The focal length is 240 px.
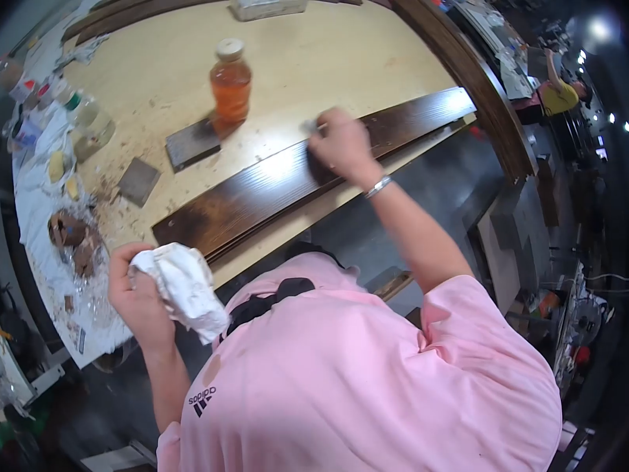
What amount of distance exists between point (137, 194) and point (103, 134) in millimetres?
180

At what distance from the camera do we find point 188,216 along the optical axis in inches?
12.92

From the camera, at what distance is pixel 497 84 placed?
546 mm

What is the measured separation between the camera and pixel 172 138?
1.243 ft

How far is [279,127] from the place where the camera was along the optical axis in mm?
466

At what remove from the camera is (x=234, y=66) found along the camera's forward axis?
11.28 inches

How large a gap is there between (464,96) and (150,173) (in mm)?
855

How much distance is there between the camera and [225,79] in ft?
0.974

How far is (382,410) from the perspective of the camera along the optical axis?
0.134 meters

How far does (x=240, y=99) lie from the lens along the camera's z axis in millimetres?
353

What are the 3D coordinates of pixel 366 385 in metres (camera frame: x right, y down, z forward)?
(0.040, 0.111, 0.153)

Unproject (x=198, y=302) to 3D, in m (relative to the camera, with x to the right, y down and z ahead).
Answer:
(-0.103, 0.059, 0.194)

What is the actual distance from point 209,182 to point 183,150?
8.1 centimetres

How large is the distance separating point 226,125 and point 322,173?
0.723ft

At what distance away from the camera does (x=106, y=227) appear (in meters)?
0.347

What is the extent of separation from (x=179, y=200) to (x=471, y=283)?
19.29 inches

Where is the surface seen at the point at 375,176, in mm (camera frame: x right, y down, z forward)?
(92, -89, 348)

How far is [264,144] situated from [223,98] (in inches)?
5.46
